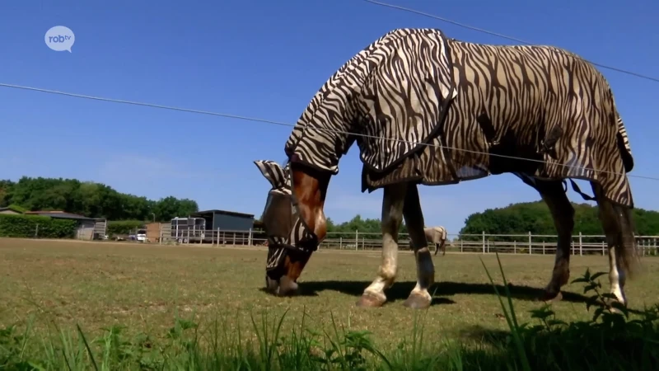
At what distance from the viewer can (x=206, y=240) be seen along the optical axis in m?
36.7

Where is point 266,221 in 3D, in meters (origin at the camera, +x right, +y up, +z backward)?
(-0.57, -0.32, -5.36)

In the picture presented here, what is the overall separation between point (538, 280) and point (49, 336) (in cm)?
675

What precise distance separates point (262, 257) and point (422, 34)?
1058cm

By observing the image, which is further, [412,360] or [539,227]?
[539,227]

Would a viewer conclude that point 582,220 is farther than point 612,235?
Yes

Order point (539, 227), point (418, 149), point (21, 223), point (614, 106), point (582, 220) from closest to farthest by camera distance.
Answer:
point (418, 149) → point (614, 106) → point (582, 220) → point (539, 227) → point (21, 223)

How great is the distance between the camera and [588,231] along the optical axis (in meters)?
27.3

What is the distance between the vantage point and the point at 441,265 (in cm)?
1205

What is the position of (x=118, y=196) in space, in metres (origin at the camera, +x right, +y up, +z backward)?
(-19.72, -1.04, -55.41)

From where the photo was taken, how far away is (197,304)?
4555 mm

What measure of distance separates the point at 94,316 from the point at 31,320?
1353 mm

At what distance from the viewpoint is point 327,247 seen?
110ft

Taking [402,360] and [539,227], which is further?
[539,227]

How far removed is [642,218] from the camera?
21.8 metres

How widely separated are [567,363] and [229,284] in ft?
14.8

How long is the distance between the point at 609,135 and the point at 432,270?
199 centimetres

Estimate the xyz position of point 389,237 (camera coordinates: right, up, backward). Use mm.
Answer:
(499, -437, -4957)

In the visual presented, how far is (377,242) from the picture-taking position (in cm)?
3195

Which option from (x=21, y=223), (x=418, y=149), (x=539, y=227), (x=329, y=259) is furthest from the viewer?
(x=21, y=223)

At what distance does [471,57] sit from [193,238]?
32179 millimetres

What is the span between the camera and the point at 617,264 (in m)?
5.19

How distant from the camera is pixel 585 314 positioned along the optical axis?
4.56 meters
